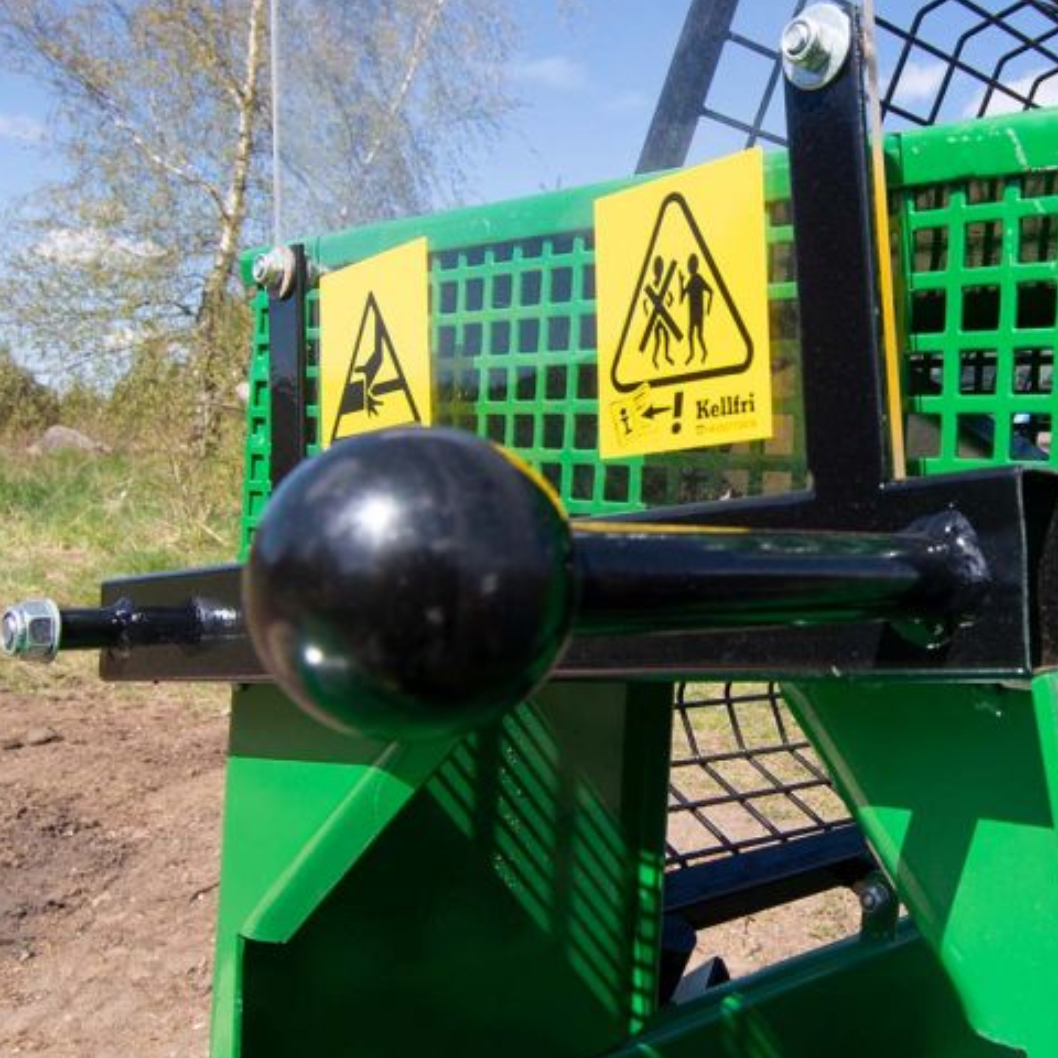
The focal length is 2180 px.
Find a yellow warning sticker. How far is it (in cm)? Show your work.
Position in the image: (684, 309)
Opposite edges: (668, 450), (697, 166)
Apparent size = √((697 − 668)² + (450 − 166)²) = 285 px
Real size ≈ 9.7 cm
Distance from the camera = focal length × real size ÷ apparent size = 2180 × 9.7 ÷ 285 = 74.2 cm
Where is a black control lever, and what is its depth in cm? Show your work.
Position in the image: (514, 580)
Opposite edges: (243, 587), (984, 574)
Apparent size = √((984 − 243)² + (587 − 574)²) = 741 px
Real size ≈ 15.9 cm
Distance from the camera = focal length × real size ÷ apparent size = 2180 × 15.9 ÷ 741 = 46.8 cm
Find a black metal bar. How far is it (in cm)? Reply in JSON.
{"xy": [763, 651], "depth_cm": 67.4}
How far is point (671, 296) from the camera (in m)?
0.744
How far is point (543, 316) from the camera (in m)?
0.798
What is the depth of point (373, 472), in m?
0.467
